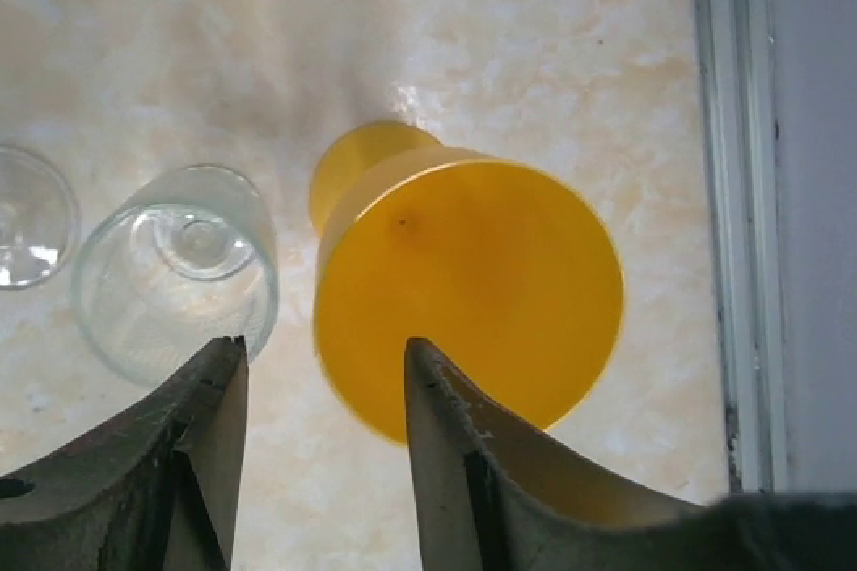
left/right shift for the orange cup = 58 mm right
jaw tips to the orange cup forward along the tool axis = 46 mm
